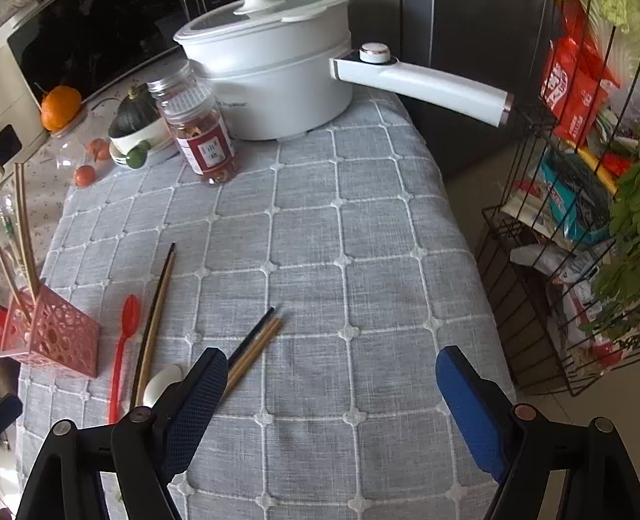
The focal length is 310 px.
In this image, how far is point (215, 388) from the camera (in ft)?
0.329

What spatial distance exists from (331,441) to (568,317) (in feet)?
0.981

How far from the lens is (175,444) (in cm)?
6.6

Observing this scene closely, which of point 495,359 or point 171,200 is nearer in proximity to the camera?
point 495,359

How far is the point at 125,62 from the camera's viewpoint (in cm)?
40.4

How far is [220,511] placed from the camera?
6.85 inches

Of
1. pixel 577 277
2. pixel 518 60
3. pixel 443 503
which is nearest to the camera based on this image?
pixel 443 503

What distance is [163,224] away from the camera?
0.344 metres

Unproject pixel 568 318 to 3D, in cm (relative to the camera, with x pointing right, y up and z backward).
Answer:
(29.2, -6.7, -27.0)

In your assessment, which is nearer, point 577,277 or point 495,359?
point 495,359

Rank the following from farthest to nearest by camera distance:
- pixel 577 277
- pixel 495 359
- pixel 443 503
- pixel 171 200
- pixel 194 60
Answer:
pixel 171 200
pixel 194 60
pixel 577 277
pixel 495 359
pixel 443 503

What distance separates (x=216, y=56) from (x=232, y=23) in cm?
5.3

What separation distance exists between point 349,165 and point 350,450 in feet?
0.969

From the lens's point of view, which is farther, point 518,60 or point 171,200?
point 518,60

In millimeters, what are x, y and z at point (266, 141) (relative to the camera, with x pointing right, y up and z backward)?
(-73, 162, -393)

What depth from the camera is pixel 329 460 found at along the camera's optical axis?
19.3 cm

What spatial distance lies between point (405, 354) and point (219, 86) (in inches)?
13.64

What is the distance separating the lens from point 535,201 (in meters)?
0.333

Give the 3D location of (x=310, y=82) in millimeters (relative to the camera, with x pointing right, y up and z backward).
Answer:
(-13, 211, -320)

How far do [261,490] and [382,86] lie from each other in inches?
16.01

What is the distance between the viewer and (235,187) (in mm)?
358

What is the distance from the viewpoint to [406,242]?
0.283m

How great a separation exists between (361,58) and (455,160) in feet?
1.526
